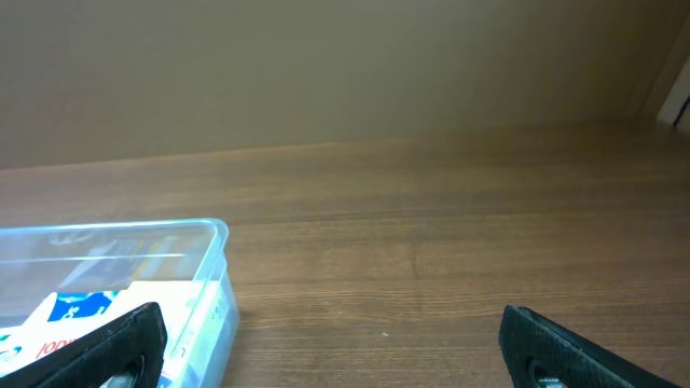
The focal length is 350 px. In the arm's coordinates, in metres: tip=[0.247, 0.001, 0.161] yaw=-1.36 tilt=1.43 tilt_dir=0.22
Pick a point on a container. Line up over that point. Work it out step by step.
Container: pixel (84, 271)
Going straight down, the gripper lands: below the image
Offset right in the image ≈ -0.243 m
Offset up in the image ≈ 0.163 m
Image right, in the arm's axes = (cos(yaw), sin(yaw)) = (cos(-1.36), sin(-1.36)) = (0.209, -0.978)
Image up, in the arm's axes = (-sin(yaw), cos(yaw)) = (0.978, 0.209)
Move = offset right × image right + offset up × image up = -0.243 × (0.209, -0.978) + 0.163 × (0.978, 0.209) = (0.109, 0.272) m
Target = tip + move = (0.247, 0.001) + (0.109, 0.272) = (0.356, 0.273) m
Length of the move = √(0.109² + 0.272²) = 0.293 m
Already lined up (within 0.02 m)? 0.293 ≥ 0.02, so no
